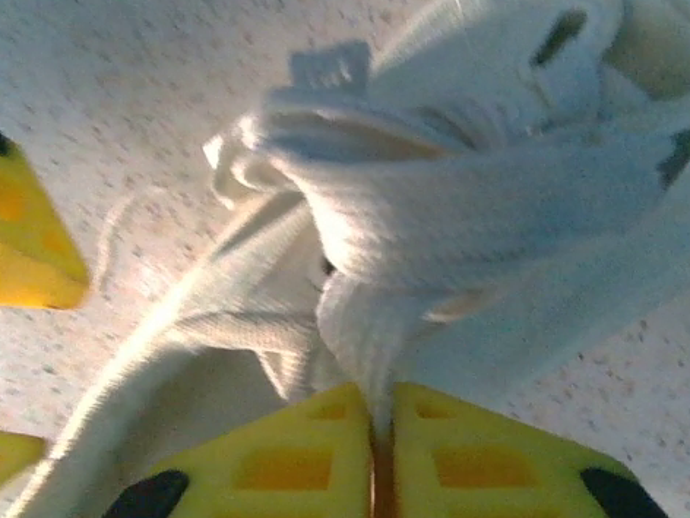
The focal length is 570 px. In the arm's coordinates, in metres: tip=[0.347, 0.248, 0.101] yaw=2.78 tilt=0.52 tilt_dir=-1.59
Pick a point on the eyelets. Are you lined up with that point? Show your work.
Eyelets: at (560, 38)
Going straight down, the gripper lands at: (434, 314)
Offset right in the picture ≈ 0.034 m
Offset up in the picture ≈ 0.069 m
Picture right, in the arm's axes = (cos(yaw), sin(yaw)) = (cos(2.78), sin(2.78)) = (-0.935, 0.354)
Picture up, in the arm's axes = (-sin(yaw), cos(yaw)) = (-0.354, -0.935)
Move = offset right × picture right + offset up × picture up = 0.034 × (-0.935, 0.354) + 0.069 × (-0.354, -0.935) = (-0.056, -0.052) m
New position = tip + move = (0.347, 0.248) + (-0.056, -0.052) = (0.291, 0.196) m
Distance to move = √((-0.056)² + (-0.052)²) = 0.076 m
Lined up (within 0.02 m)? 0.076 ≥ 0.02, so no
